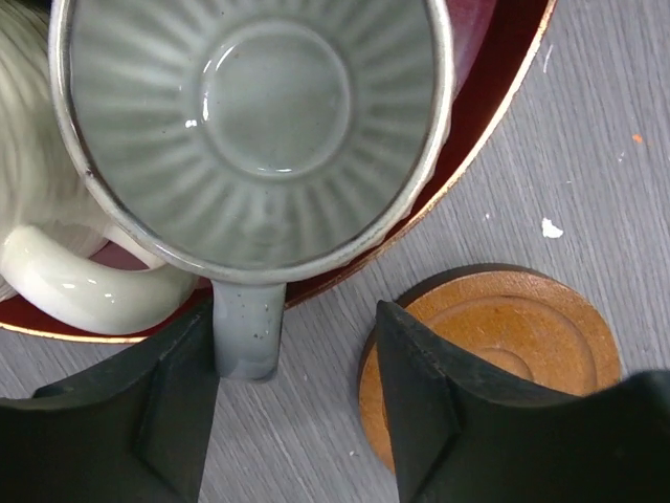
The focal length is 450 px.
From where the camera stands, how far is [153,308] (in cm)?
11.6

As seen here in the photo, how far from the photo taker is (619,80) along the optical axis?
0.18 m

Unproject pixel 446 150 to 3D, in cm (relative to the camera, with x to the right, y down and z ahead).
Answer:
(3.9, -3.6, 16.2)

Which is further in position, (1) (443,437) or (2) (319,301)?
(2) (319,301)

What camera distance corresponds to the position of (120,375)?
0.08 metres

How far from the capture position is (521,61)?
14.6 centimetres

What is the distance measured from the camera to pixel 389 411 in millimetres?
129

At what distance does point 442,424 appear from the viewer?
80 mm

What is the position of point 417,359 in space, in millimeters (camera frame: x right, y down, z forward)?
(17, 23, 98)

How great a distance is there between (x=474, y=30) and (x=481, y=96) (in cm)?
2.7

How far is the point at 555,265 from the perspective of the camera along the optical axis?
0.631 ft

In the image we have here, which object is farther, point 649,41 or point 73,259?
point 649,41

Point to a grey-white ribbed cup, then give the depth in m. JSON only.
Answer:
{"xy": [262, 114], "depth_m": 0.163}

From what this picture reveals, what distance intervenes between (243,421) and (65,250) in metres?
0.12

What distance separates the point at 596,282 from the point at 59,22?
20.6 centimetres

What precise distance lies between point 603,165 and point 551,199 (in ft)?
0.08

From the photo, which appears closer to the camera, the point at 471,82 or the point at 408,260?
the point at 471,82

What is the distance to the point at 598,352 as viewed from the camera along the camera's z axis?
193 mm
